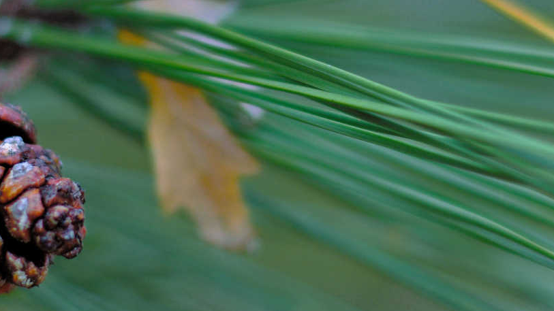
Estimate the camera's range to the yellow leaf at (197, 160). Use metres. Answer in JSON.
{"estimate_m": 0.181}
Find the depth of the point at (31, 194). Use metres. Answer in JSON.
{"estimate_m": 0.139}
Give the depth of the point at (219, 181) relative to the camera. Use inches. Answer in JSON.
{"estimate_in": 7.1}
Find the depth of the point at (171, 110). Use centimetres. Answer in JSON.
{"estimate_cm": 18.0}
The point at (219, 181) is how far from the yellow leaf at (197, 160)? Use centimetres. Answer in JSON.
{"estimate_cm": 0.5}
